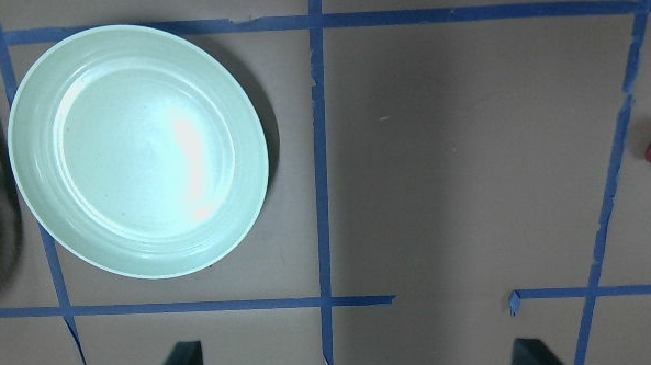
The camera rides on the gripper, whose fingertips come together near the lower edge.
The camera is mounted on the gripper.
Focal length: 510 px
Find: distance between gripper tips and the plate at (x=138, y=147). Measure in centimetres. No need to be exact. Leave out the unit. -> 31
